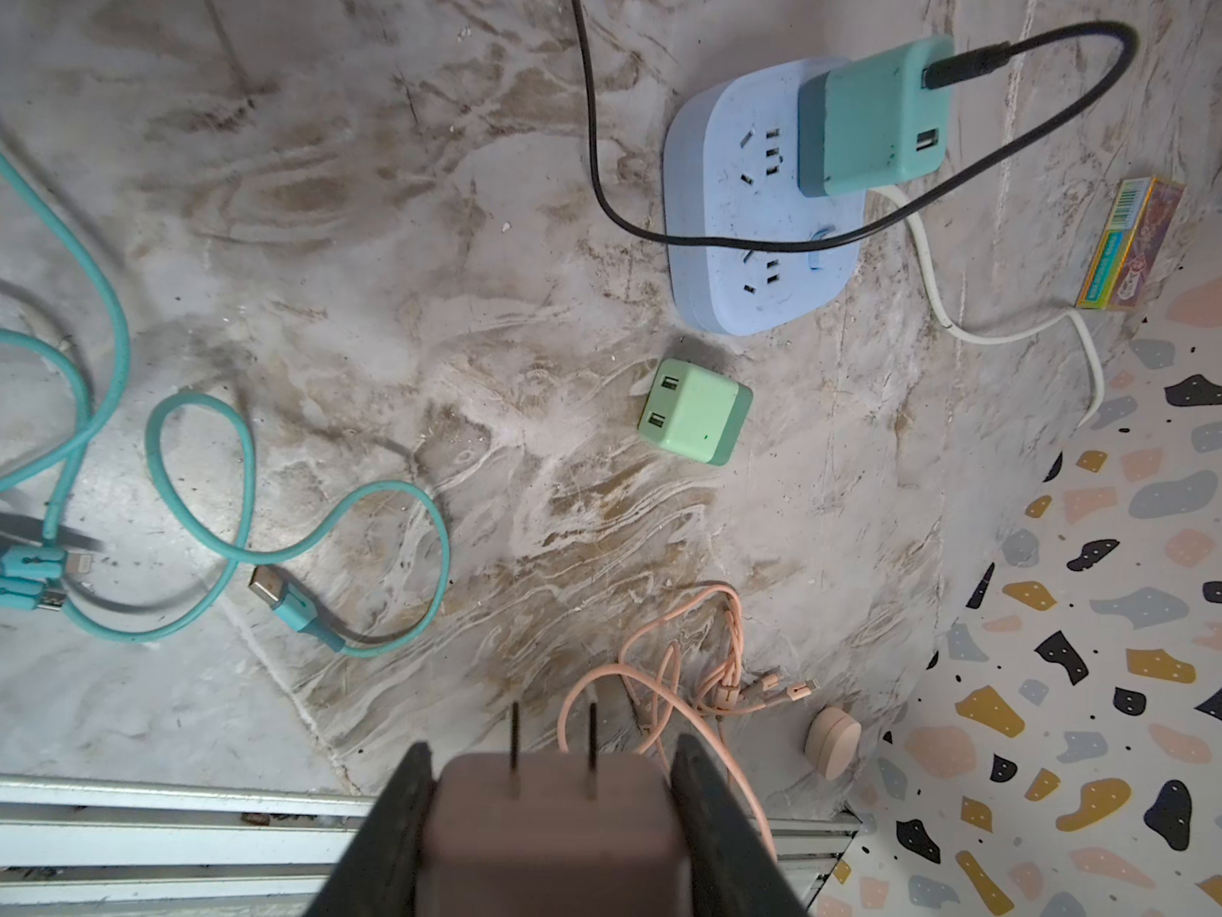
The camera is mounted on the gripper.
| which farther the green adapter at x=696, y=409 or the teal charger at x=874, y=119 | green adapter |
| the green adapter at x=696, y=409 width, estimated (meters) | 0.049 |
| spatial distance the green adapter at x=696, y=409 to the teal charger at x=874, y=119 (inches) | 4.7 |
